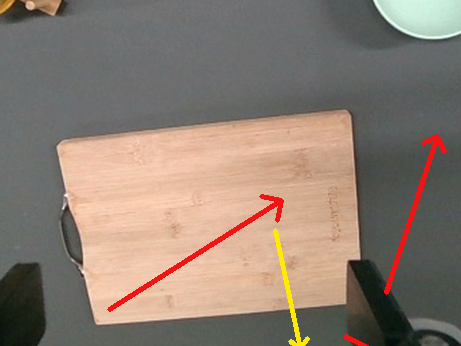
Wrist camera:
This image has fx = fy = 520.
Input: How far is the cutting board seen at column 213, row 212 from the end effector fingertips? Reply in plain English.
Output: approx 0.439 meters
